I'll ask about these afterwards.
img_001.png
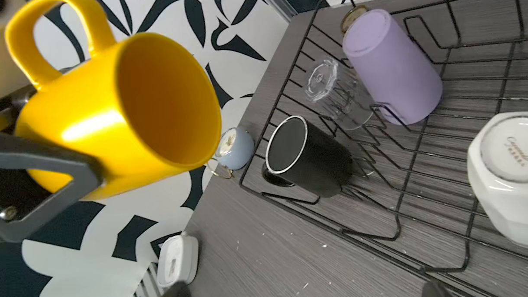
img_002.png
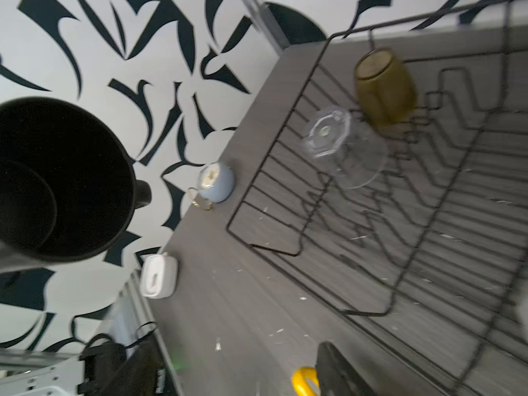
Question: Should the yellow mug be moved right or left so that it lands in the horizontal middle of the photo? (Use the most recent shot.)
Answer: left

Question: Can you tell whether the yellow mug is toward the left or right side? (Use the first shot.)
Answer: left

